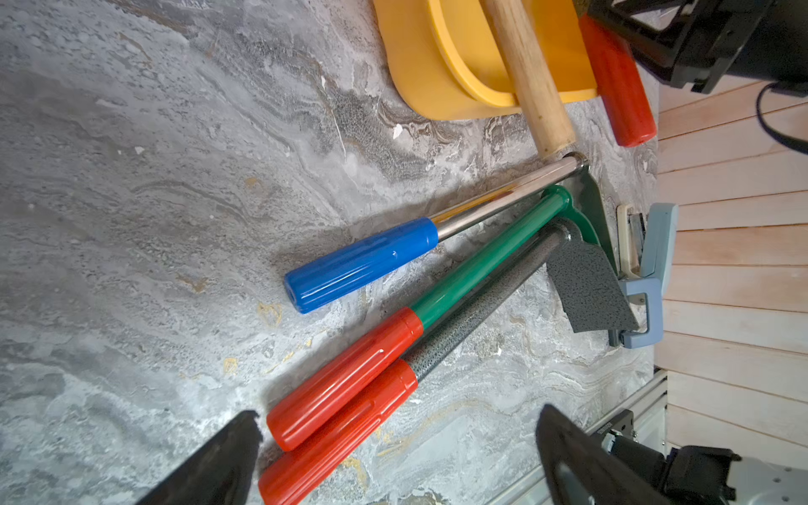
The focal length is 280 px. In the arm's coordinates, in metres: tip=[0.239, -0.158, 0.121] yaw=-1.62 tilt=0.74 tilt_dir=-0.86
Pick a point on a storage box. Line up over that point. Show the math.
Storage box: at (419, 87)
Spot straight below the gripper: (304, 343)
Error right in the picture ≈ 0.064 m
Error up in the picture ≈ 0.159 m
Picture right, in the arm's axes = (cos(yaw), sin(yaw)) = (cos(-1.62), sin(-1.62)) = (-0.049, -0.999)
Picture up, in the arm's axes = (-sin(yaw), cos(yaw)) = (0.999, -0.049)
Move = error right * picture right + error up * picture up = 0.064 * (-0.049, -0.999) + 0.159 * (0.999, -0.049) = (0.156, -0.072) m
New position = tip + move = (0.239, -0.158) + (0.156, -0.072) = (0.395, -0.230) m
Length of the move = sqrt(0.156^2 + (-0.072)^2) = 0.172 m
Lined up to begin with (within 0.02 m)? 0.172 >= 0.02, so no
